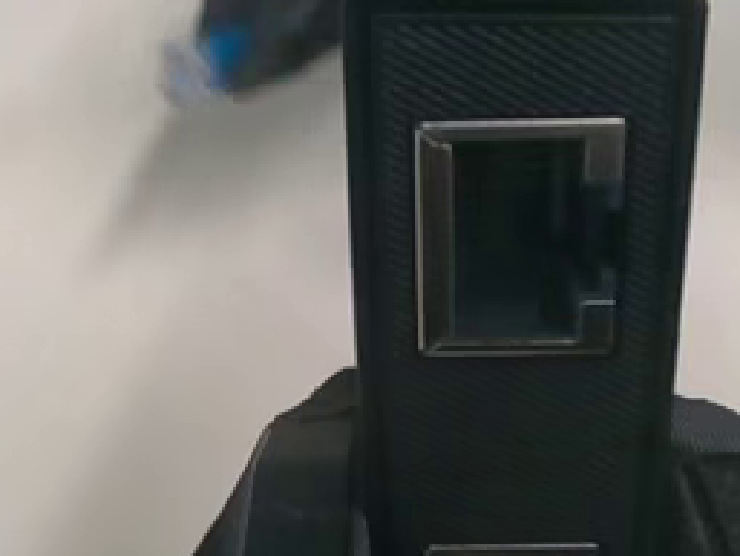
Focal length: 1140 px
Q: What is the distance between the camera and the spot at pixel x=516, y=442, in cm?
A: Looks like 7.0 cm.
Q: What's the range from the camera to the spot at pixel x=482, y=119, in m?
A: The camera is 0.067 m from the spot at pixel x=482, y=119.
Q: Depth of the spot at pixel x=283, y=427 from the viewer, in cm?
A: Estimated at 8.6 cm.
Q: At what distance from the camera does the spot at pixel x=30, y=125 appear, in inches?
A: 12.1 in or so.
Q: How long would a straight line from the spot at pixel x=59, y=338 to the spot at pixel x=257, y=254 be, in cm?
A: approx 5.7 cm
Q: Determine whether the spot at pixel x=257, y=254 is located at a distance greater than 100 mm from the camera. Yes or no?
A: Yes.
